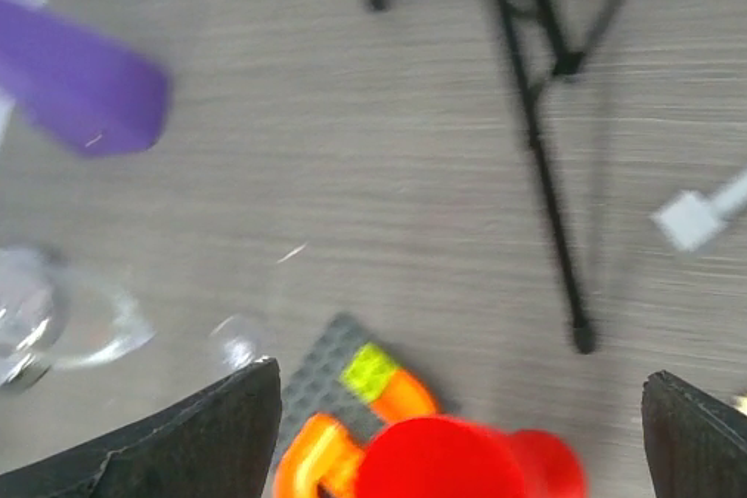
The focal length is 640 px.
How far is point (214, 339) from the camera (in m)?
0.548
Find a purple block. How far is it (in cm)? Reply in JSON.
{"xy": [89, 89], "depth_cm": 56.2}
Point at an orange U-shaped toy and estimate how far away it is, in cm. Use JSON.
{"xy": [324, 455], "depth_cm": 45.9}
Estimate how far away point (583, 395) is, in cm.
43.4
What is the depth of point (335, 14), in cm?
58.2
